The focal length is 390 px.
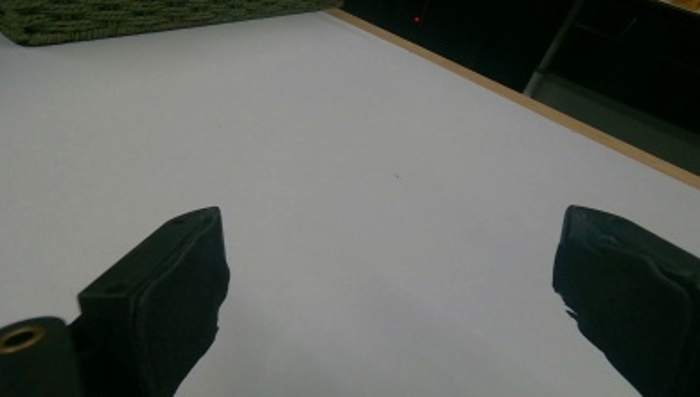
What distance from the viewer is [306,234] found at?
0.204 metres

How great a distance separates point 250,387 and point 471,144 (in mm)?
251

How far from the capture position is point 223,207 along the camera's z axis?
0.670 ft

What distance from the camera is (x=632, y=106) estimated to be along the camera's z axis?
135.8 centimetres

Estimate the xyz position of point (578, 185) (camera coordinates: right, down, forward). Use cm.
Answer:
(18.3, -1.0, 30.7)

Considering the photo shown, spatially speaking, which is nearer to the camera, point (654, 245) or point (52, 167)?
point (654, 245)

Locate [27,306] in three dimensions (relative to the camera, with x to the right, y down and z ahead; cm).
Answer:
(-11.9, 4.0, 14.5)

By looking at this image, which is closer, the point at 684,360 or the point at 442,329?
the point at 684,360

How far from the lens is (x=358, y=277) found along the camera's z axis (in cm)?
19.0

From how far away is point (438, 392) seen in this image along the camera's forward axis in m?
0.155

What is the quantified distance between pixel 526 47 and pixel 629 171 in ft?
4.401

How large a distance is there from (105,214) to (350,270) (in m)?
0.119

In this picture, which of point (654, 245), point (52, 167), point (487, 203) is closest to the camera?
point (654, 245)

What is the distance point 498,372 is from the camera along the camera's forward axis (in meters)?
0.168

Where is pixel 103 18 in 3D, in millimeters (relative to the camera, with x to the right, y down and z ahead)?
(-194, -141, 308)

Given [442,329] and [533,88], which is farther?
[533,88]

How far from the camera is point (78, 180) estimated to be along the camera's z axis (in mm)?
196

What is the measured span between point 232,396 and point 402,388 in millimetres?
64

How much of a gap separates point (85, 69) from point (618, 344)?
0.333 meters

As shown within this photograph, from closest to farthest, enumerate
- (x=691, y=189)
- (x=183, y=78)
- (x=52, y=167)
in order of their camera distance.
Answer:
(x=52, y=167) < (x=183, y=78) < (x=691, y=189)

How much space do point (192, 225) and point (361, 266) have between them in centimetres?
12.6

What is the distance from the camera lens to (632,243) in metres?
0.072

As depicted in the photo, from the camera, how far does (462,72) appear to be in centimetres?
48.5
